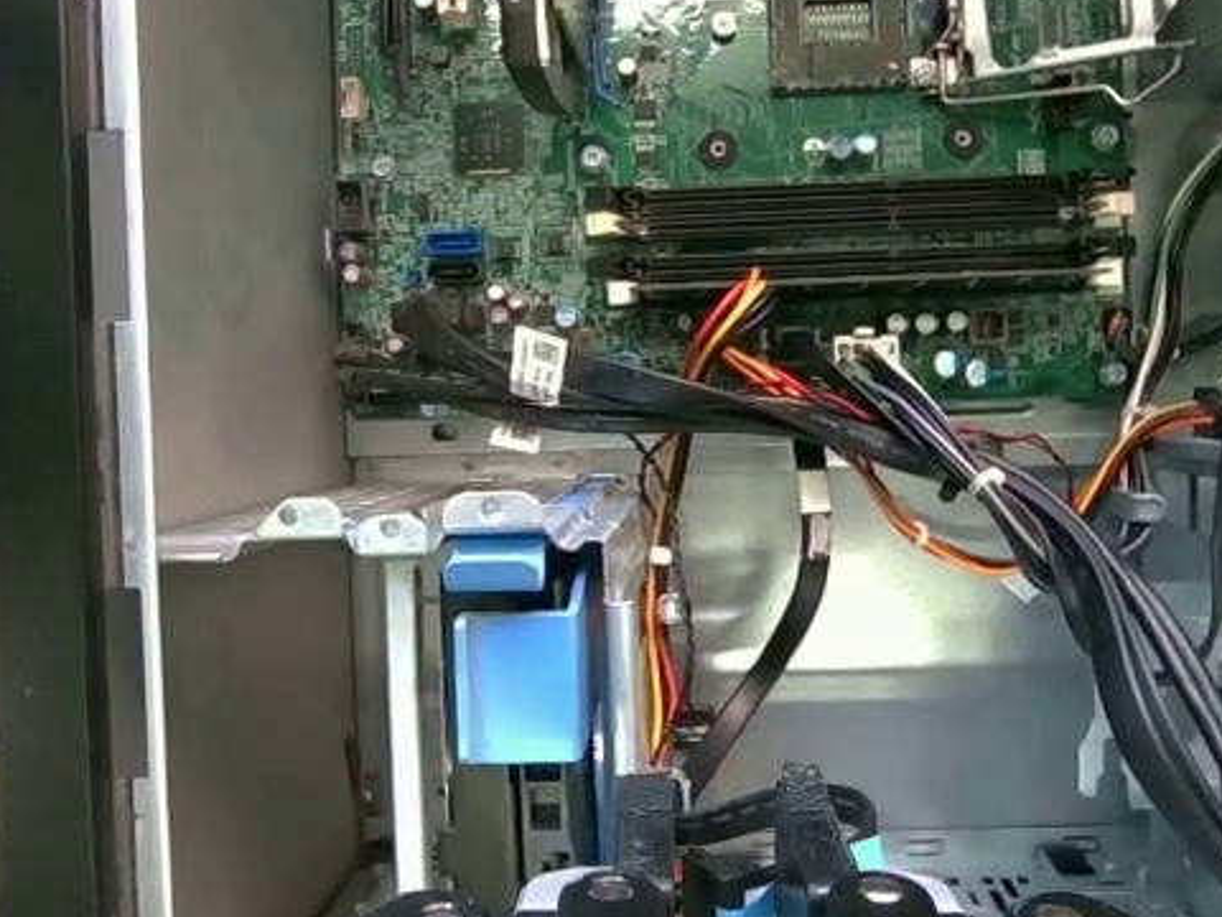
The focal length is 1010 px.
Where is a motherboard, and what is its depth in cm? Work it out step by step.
Pixel: (655, 59)
Edge pixels: (337, 92), (1113, 92)
Span in the image = 1113 - 337 = 776 px
Physical span: about 23.7 cm
Distance = focal length * physical span / span in the image = 1010 * 23.7 / 776 = 30.8 cm
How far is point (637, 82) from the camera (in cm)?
31.2
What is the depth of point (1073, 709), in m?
0.326
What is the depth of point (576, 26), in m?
0.277
